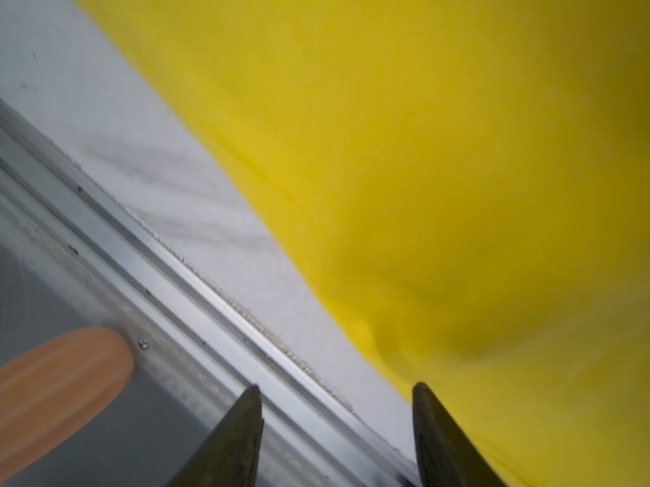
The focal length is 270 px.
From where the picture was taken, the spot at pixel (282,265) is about 16 centimeters away.
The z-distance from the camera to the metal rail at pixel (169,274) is 19 centimeters.
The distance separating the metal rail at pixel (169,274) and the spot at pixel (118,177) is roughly 7 centimeters.
